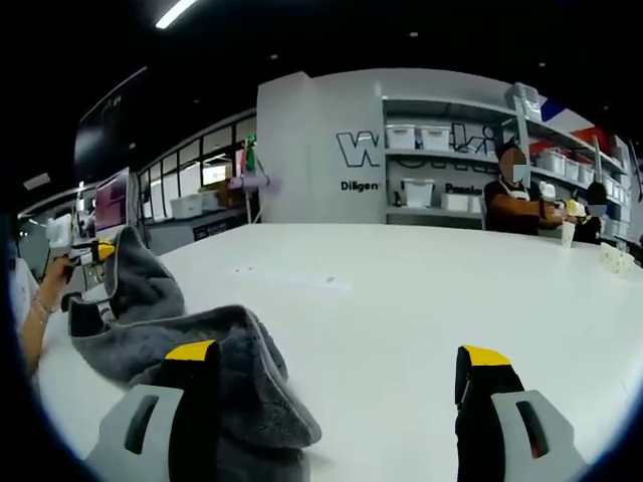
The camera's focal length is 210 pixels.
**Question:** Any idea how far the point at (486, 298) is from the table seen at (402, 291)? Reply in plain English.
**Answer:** Between the point at (486, 298) and the table seen at (402, 291), the distance is 158 millimeters.

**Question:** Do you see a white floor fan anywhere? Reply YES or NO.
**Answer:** NO

